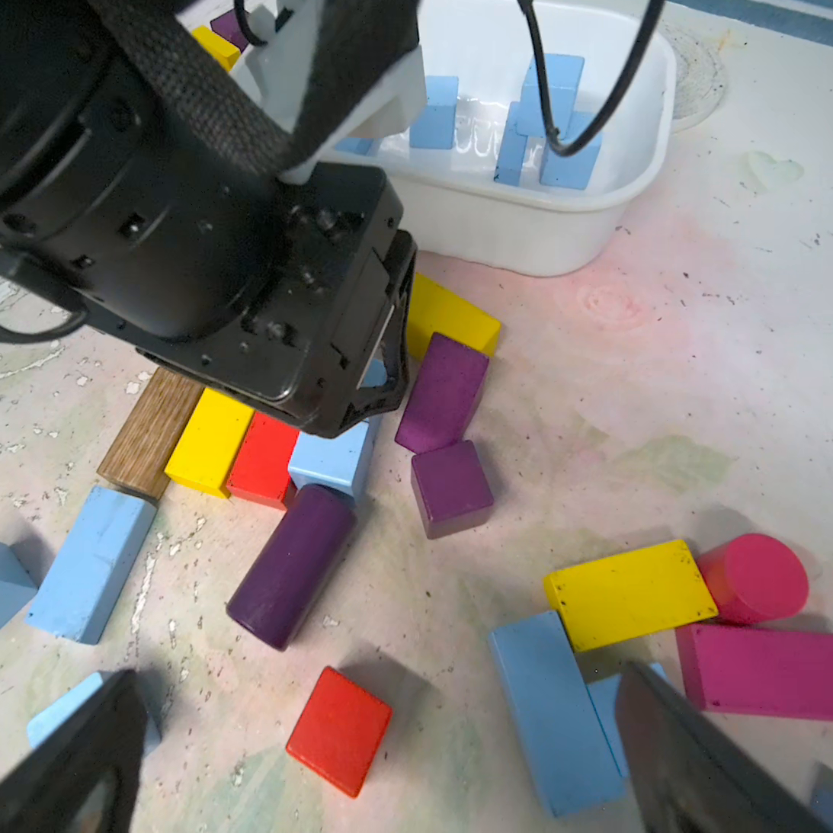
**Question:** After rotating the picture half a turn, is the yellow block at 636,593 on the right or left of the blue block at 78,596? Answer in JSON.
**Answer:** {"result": "left"}

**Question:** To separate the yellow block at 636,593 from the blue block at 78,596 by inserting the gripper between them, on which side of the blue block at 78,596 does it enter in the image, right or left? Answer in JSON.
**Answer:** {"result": "right"}

